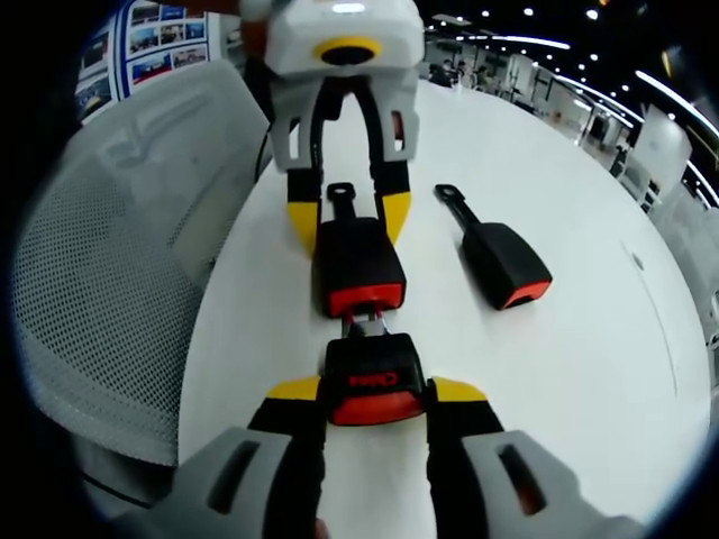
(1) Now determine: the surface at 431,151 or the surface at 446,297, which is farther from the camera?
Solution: the surface at 431,151
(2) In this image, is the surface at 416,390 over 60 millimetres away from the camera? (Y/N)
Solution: Y
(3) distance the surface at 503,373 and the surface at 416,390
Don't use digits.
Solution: sixty-nine millimetres
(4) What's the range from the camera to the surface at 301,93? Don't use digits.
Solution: one hundred two millimetres
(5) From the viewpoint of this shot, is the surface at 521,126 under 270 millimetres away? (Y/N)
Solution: N
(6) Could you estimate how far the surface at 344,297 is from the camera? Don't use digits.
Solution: one hundred thirty-one millimetres
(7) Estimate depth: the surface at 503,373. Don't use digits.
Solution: one hundred twenty-five millimetres
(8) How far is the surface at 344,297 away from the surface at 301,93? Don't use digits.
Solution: one hundred twenty-two millimetres
